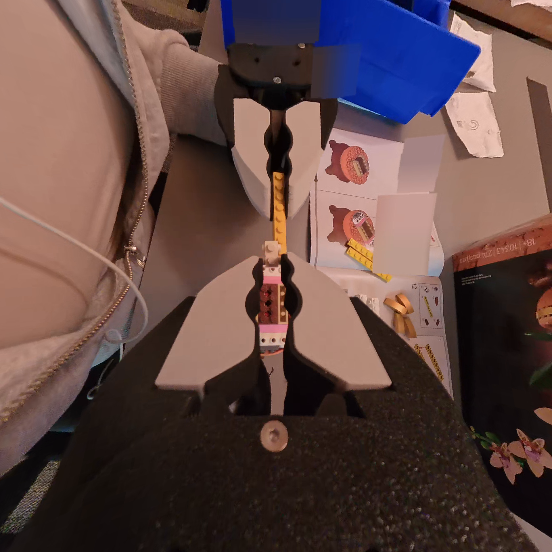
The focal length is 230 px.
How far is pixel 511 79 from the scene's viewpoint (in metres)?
0.419

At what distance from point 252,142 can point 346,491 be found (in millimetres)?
181

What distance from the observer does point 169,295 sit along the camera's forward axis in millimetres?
230

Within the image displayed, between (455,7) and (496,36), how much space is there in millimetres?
93

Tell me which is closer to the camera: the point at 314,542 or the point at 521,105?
the point at 314,542

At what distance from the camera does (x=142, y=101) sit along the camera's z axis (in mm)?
155

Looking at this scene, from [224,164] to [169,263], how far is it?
13.2cm

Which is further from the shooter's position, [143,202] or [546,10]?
[546,10]

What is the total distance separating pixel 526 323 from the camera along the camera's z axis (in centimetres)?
22.1

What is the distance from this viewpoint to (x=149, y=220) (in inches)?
9.51

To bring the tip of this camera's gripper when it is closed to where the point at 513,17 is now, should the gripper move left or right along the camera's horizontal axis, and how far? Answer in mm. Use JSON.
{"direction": "right", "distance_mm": 441}

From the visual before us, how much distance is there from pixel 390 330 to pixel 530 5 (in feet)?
2.396

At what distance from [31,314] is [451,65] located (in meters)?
0.418

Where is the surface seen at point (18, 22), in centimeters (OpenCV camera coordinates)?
(-11.3, -11.1, 10.2)

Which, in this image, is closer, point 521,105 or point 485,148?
point 485,148

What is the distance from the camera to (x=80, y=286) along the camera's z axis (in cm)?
14.3

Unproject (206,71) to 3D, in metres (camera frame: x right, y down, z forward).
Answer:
(-0.067, -0.196, 0.222)

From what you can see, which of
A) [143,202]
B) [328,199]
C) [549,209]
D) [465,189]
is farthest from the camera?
[549,209]

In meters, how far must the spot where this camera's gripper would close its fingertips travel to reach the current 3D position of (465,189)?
0.362

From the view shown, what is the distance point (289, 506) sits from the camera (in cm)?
4.0

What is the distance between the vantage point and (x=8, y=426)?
5.38 inches

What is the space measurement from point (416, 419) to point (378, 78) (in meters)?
0.369

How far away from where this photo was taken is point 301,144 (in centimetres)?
16.4

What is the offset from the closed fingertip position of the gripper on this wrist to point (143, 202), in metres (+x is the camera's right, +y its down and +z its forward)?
(-0.108, -0.051, 0.048)

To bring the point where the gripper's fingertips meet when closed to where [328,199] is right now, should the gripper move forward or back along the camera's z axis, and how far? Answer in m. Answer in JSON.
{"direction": "forward", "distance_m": 0.147}

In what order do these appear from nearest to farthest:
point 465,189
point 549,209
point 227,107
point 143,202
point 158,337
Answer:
point 158,337
point 227,107
point 143,202
point 465,189
point 549,209

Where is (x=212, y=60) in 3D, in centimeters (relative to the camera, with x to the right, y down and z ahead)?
(-6.2, -21.0, 22.6)
